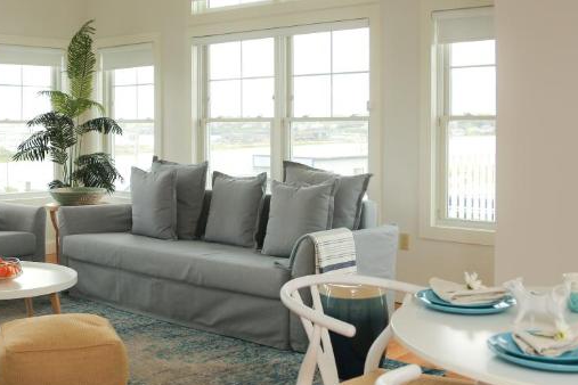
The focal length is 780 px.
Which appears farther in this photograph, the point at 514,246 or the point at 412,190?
the point at 412,190

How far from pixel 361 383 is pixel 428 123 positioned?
10.7 ft

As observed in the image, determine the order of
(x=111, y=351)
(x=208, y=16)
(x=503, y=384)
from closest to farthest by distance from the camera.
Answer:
(x=503, y=384)
(x=111, y=351)
(x=208, y=16)

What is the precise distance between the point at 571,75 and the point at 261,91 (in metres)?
3.30

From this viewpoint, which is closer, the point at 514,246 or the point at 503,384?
the point at 503,384

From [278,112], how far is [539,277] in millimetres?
3105

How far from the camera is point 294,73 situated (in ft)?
20.6

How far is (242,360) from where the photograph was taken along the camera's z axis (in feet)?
13.7

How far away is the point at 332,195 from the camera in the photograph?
4741 mm

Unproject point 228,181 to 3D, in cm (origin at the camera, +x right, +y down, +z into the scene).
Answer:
(-42, -8, 534)

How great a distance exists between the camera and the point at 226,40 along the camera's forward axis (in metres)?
6.58

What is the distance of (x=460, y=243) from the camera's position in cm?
542

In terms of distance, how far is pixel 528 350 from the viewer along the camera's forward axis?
70.5 inches

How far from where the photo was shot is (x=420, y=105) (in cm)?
550

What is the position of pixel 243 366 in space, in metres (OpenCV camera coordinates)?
(-0.24, 0.89, 4.08)

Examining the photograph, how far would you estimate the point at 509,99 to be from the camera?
3674mm

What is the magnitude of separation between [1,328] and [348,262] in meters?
1.84

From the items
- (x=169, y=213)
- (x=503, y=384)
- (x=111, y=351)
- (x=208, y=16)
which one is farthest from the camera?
(x=208, y=16)

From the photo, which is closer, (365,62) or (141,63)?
(365,62)

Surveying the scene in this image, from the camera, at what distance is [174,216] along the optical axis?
215 inches

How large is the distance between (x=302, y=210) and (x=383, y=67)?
1.51 m

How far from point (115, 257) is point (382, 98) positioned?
221 centimetres

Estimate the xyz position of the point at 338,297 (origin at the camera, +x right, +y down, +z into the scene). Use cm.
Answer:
(20, 45, 344)
